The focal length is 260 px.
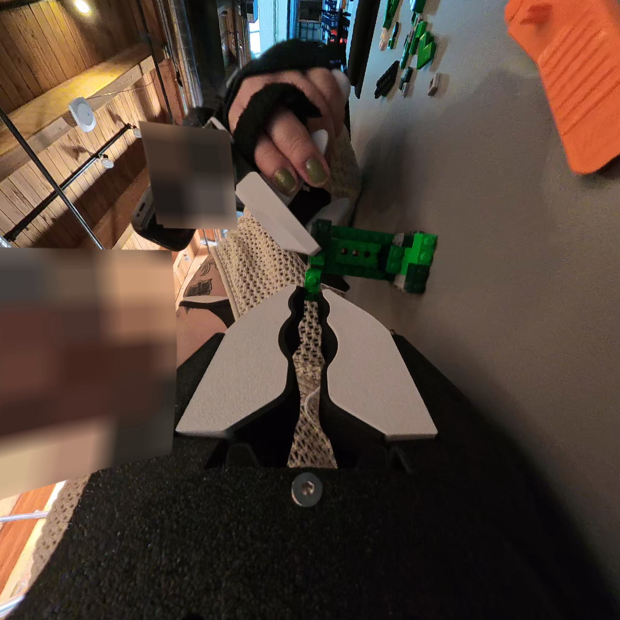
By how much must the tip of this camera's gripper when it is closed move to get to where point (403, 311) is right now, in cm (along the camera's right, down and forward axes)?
(6.1, 1.0, 2.5)

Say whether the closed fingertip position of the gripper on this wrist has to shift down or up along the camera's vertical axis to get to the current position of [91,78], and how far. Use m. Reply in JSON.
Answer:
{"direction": "up", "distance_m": 2.528}

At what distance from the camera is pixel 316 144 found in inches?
5.75

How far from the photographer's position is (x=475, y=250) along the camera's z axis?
4.14 inches

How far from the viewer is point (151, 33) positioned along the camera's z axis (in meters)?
3.68

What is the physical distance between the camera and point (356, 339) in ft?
0.30

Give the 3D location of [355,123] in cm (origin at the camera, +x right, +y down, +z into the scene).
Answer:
(8.2, -33.8, 47.3)

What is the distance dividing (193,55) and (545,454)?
17.691ft

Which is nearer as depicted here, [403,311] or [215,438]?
[215,438]

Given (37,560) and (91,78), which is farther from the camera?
(91,78)

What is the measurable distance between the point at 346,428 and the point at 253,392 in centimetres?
2.7

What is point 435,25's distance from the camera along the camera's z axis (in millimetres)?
168

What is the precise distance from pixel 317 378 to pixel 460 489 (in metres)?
0.25

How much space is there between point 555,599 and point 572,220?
3.16 inches

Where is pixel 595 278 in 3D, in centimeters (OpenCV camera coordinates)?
(6.7, -0.8, 6.1)

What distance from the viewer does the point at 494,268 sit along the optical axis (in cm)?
9.4

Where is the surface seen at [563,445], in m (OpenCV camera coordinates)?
(0.063, 0.033, 0.064)

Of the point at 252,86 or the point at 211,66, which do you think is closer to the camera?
the point at 252,86

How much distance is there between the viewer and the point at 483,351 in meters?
0.10

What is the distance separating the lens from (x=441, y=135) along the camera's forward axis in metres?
0.14

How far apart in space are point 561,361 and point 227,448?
0.284 feet

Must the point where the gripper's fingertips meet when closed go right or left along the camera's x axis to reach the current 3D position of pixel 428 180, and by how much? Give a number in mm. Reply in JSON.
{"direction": "right", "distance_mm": 70}

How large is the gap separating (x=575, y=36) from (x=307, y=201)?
16.1 centimetres

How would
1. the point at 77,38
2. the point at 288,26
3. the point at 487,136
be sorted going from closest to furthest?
1. the point at 487,136
2. the point at 77,38
3. the point at 288,26

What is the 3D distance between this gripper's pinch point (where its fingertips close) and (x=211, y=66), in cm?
577.7

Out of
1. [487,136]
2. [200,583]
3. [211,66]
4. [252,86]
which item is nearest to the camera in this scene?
[200,583]

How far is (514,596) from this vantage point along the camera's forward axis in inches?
1.50
